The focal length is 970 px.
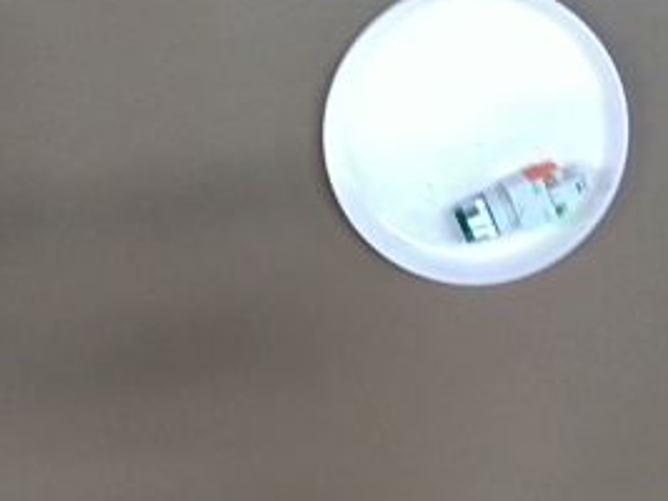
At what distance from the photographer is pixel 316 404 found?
2.117 ft

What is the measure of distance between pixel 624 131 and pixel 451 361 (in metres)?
0.18

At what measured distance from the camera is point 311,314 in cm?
63.1

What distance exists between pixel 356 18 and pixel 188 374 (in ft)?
0.83

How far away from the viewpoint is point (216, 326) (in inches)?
24.99

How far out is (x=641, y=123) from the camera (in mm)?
598

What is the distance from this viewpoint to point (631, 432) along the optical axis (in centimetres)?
64.5

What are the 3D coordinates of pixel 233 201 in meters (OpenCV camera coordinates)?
(-0.064, -0.031, 0.615)

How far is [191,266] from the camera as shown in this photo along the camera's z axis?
2.053 ft

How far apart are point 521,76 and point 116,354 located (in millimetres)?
315

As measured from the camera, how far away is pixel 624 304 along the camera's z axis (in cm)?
62.5

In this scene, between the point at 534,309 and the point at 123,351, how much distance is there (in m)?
0.27

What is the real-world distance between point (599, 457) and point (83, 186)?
38.1 centimetres

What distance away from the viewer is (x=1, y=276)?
0.63 m

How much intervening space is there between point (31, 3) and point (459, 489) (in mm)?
419

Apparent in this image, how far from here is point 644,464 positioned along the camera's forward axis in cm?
65.0

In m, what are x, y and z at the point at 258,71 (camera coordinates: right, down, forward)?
(-0.047, -0.111, 0.596)

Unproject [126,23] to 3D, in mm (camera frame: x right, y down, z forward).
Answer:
(-128, -140, 591)
